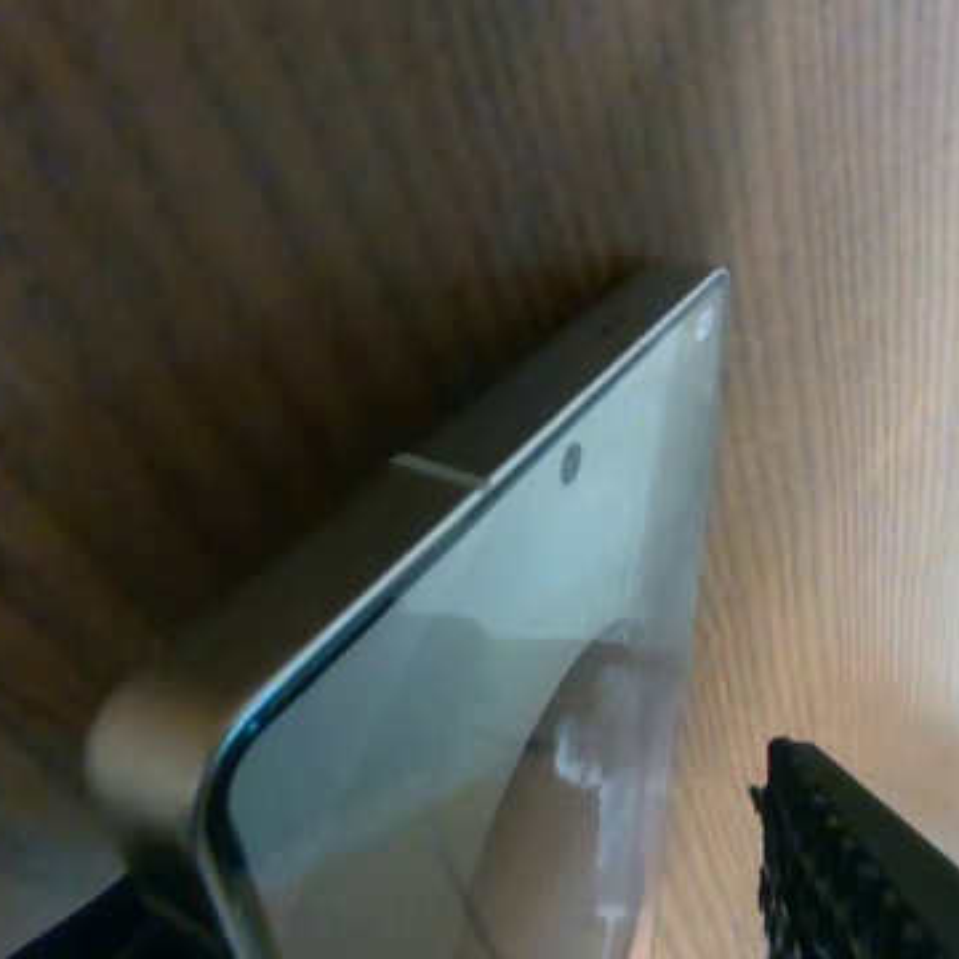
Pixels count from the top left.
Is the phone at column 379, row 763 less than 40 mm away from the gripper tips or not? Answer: Yes.
